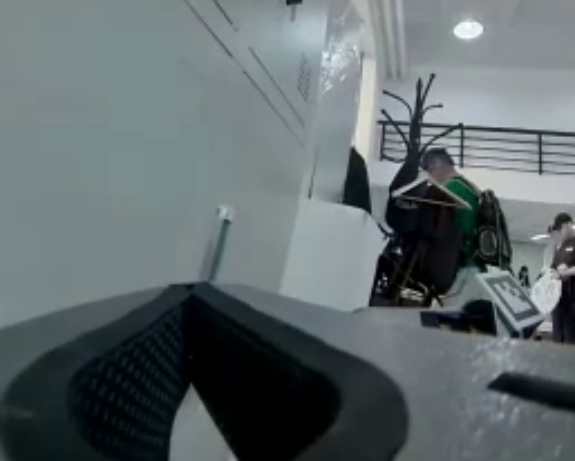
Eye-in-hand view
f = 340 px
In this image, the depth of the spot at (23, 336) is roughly 6.8 cm.
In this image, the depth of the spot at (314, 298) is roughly 58.1 cm.
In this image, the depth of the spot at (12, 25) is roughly 10.5 cm.
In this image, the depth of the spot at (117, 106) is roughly 18.7 cm.
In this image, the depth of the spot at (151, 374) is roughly 9.0 cm.
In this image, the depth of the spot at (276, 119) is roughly 44.6 cm.
